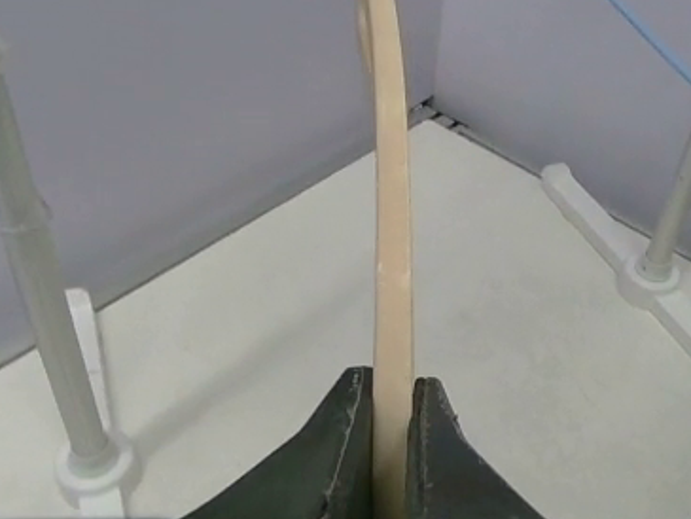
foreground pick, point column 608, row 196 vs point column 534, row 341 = Point column 534, row 341
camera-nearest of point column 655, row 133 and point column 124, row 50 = Point column 124, row 50
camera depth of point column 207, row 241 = 0.79 m
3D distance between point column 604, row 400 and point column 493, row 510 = 0.60 m
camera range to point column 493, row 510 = 0.08 m
